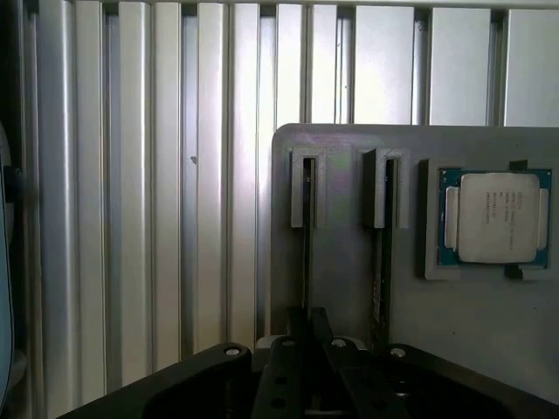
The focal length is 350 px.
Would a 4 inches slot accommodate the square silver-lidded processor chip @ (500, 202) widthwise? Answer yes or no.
Yes.

